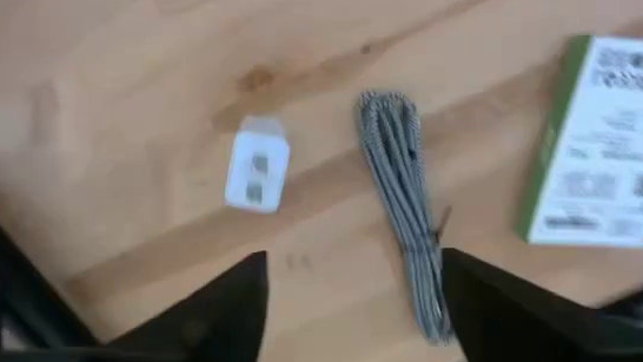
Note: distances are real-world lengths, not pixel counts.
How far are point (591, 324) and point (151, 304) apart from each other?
0.21 meters

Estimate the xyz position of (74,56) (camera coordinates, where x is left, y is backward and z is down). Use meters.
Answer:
(0.109, -0.167, -0.055)

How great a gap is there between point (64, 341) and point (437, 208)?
0.713 ft

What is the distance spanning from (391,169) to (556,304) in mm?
135

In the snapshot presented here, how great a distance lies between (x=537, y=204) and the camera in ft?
0.70

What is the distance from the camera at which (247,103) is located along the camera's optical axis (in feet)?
0.60

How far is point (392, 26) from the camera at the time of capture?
0.600 feet

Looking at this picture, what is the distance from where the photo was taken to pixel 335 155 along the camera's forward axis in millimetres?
199

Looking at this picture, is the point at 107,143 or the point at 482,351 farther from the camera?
the point at 107,143

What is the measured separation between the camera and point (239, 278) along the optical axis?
0.09 metres

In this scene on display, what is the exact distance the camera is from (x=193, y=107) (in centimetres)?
18.1

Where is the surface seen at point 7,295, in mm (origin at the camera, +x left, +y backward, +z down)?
(155, -182, 56)

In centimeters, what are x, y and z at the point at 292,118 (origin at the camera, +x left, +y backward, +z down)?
(1.4, -19.0, -3.1)

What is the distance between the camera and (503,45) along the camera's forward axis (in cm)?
19.3

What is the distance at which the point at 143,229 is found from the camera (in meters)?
0.20

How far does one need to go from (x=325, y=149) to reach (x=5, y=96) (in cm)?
14.7

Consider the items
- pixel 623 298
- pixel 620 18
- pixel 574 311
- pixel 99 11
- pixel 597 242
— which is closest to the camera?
pixel 574 311

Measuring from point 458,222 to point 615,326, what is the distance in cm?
16.5

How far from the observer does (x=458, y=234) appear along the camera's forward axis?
227 mm

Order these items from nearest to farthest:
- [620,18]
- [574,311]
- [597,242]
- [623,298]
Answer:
[574,311], [620,18], [597,242], [623,298]

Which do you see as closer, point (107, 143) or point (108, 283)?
point (107, 143)

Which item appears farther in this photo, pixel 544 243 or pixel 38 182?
pixel 544 243

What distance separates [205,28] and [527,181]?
7.50 inches
